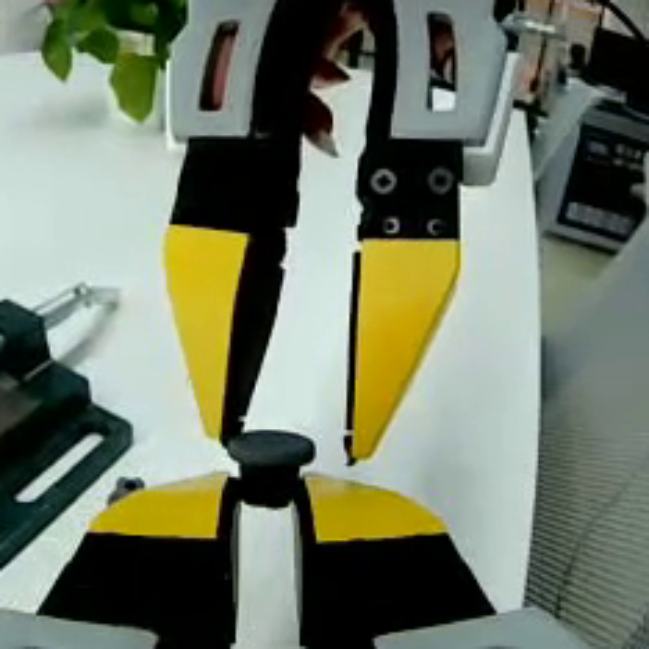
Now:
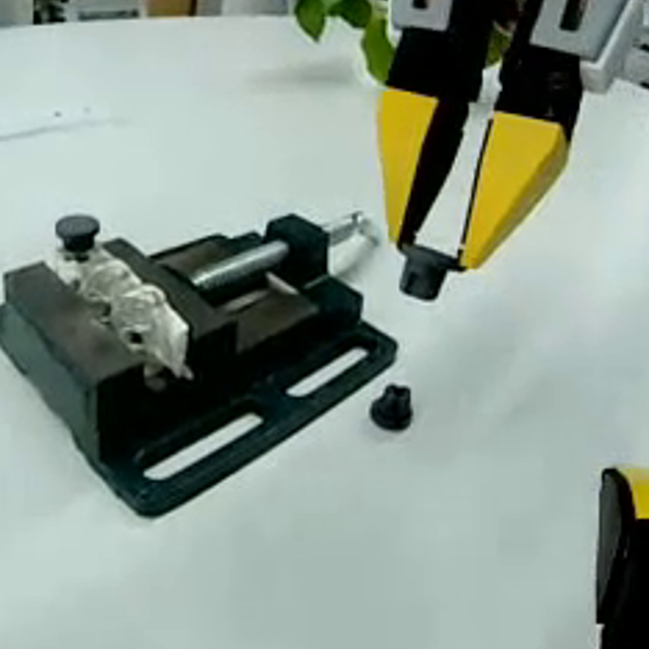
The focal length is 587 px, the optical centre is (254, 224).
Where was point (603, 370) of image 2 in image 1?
hidden
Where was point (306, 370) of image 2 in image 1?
[36, 470]
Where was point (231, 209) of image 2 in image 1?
out of view
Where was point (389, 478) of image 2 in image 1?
hidden
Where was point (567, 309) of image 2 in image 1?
[326, 350]
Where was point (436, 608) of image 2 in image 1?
out of view
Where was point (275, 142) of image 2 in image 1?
[18, 201]
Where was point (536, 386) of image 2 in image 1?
hidden
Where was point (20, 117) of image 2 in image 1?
out of view
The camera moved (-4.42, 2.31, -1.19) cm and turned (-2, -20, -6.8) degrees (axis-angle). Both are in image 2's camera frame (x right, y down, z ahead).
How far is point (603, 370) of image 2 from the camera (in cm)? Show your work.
Match in image 1: hidden, so can't triangulate
Depth ~ 27.4 cm
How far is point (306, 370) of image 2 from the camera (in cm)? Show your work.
Match in image 1: (36, 470)
Lens distortion: too large to triangulate
Depth ~ 25.3 cm
